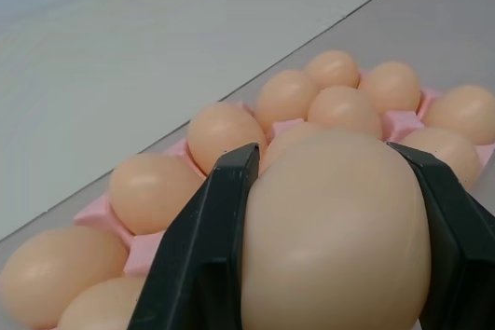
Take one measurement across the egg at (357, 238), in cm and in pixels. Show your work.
True size ≈ 3.3 cm
Edge pixels: (245, 238), (429, 238)
Apparent size = 429 - 245 = 184 px
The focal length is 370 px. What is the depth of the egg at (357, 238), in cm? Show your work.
Depth = focal length × true size / apparent size = 370 × 3.3 / 184 = 6.6 cm
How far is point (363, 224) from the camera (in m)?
0.063
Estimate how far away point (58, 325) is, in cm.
11.7
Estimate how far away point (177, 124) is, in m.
0.276
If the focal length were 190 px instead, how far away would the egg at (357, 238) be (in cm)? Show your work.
Depth = focal length × true size / apparent size = 190 × 3.3 / 184 = 3.4 cm
